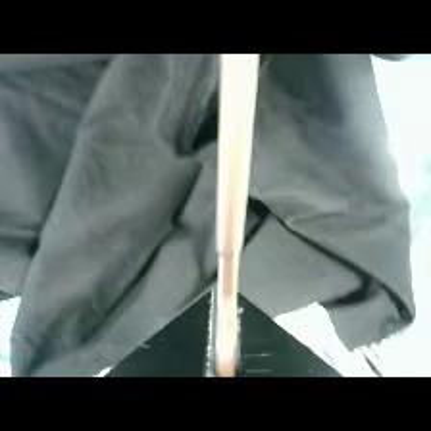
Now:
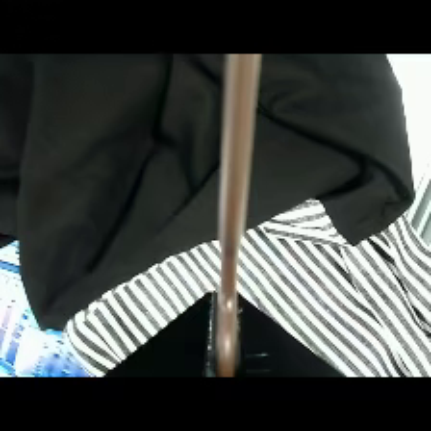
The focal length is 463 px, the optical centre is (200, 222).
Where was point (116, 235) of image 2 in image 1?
[121, 312]
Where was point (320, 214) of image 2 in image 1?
[322, 321]
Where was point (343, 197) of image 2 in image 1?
[347, 308]
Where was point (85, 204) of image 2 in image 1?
[97, 276]
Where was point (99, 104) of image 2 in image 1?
[128, 183]
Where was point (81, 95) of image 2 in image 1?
[114, 172]
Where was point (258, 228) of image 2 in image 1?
hidden
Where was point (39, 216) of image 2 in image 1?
[49, 281]
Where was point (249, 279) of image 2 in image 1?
hidden
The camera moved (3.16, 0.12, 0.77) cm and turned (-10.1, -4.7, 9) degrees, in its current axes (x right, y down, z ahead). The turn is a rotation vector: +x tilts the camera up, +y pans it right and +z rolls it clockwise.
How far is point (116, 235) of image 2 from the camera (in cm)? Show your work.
In image 1: (121, 312)
Lens distortion: small
Corrected for the turn = (121, 312) rotated by (10.1, 4.7, -9) degrees = (169, 237)
Parallax in x = 169 - 116 = 53 px
Pixels from centre = 169 - 200 = -31 px
Depth = (focal length * move right - pixels from centre * move ahead) / parallax = (463 * 3.16 - (-31) * 0.77) / 53 = (1463.08 - (-23.87)) / 53 = 1486.95 / 53 = 28.1 cm
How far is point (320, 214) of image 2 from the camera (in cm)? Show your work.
In image 1: (322, 321)
Lens distortion: small
Corrected for the turn = (322, 321) rotated by (10.1, 4.7, -9) degrees = (369, 216)
Parallax in x = 369 - 320 = 49 px
Pixels from centre = 369 - 200 = 169 px
Depth = (focal length * move right - pixels from centre * move ahead) / parallax = (463 * 3.16 - 169 * 0.77) / 49 = (1463.08 - 130.13) / 49 = 1332.95 / 49 = 27.2 cm
